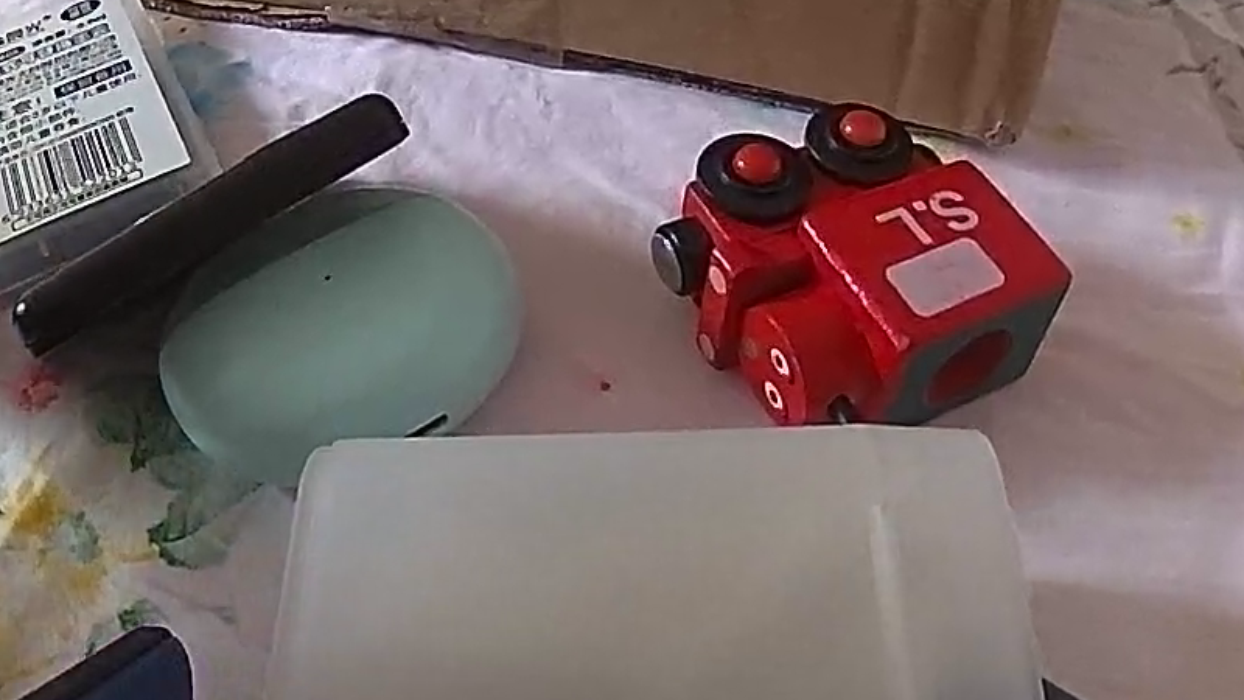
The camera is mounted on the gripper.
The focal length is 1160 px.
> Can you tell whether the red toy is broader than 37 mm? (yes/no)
yes
